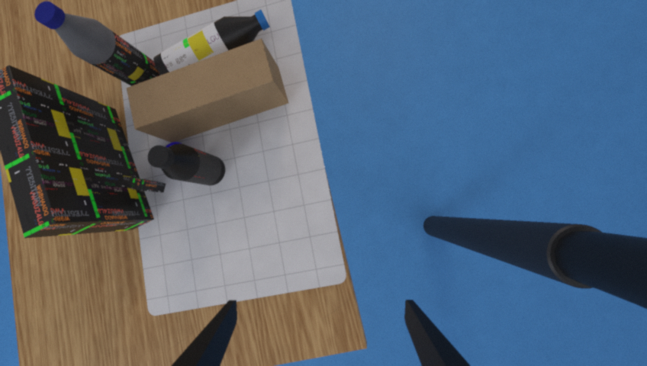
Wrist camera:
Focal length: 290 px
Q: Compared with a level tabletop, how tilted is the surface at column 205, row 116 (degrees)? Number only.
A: 90
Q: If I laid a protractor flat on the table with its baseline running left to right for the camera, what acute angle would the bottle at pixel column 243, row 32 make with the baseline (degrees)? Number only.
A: 26
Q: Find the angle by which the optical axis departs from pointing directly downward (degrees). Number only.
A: 10
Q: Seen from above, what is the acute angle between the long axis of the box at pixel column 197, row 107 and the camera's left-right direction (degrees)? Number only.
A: 16
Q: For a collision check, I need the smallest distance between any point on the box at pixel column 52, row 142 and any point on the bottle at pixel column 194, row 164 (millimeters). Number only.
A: 105
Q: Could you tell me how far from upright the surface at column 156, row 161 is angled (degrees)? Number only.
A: 90
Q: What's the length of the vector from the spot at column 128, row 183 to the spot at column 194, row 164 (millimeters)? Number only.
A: 138
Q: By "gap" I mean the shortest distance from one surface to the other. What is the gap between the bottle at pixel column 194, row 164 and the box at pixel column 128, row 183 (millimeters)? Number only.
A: 62
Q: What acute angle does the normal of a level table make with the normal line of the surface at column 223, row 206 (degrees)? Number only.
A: 0
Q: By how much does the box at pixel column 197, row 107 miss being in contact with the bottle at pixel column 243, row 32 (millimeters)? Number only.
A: 8
